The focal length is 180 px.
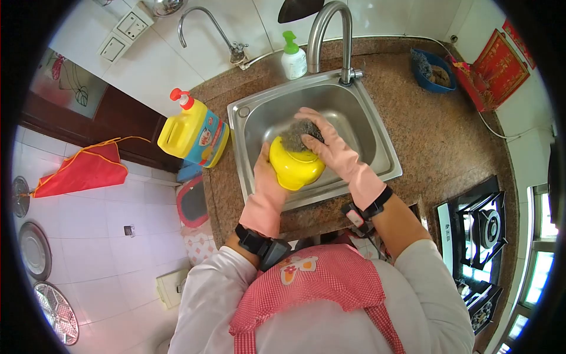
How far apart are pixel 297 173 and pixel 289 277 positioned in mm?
183

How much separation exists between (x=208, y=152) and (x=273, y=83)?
31.3 centimetres

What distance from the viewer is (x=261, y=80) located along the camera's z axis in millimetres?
544

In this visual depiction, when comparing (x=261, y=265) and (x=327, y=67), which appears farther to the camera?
(x=327, y=67)

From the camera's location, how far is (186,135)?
1.172ft

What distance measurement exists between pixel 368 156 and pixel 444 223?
35.5 centimetres

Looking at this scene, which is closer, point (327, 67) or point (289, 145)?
point (289, 145)

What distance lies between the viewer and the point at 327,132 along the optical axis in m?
0.319

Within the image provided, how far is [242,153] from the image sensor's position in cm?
52.2

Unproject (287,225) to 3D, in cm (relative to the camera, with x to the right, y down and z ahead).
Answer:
(0.1, 10.6, 46.6)

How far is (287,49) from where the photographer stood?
40.0 centimetres

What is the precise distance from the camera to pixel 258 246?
31.3 cm

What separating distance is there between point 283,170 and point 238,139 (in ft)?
0.883

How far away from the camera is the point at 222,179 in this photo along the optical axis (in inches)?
20.53

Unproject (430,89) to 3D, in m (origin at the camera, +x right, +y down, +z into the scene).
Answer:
(0.517, -0.343, 0.426)

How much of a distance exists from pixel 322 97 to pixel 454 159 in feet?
1.763

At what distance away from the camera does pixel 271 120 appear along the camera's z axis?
0.606 m

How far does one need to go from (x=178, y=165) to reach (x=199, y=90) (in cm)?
105.9

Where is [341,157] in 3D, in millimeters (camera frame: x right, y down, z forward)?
(97, -48, 312)

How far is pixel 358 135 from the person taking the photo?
60.4 centimetres
